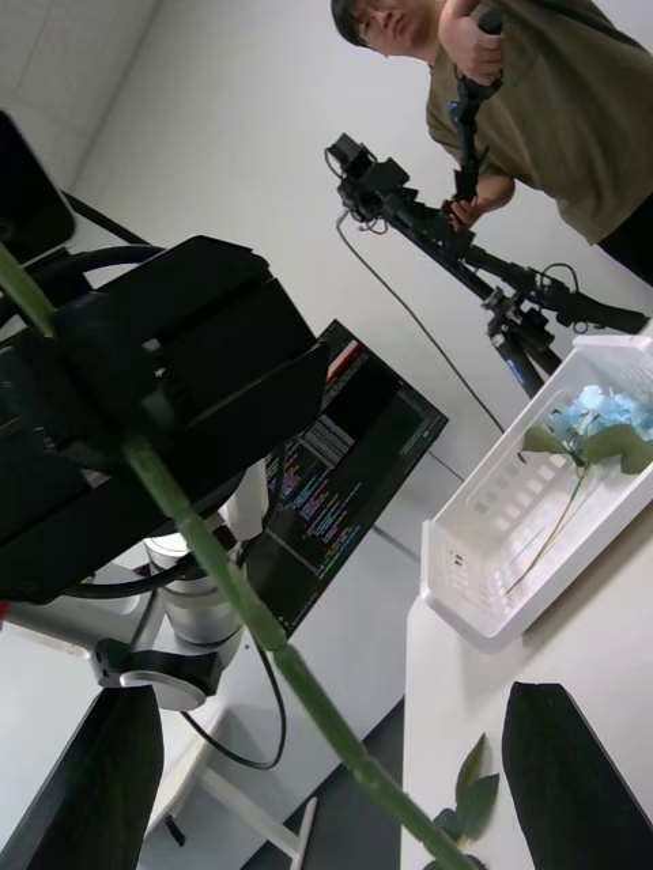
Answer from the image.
Give me the depth of the broad green leaf at (x=475, y=810).
A) 103 cm B) 47 cm
=> B
Please tell me how long the broad green leaf at (x=475, y=810) is.
A) 5 cm B) 9 cm C) 16 cm D) 3 cm
=> A
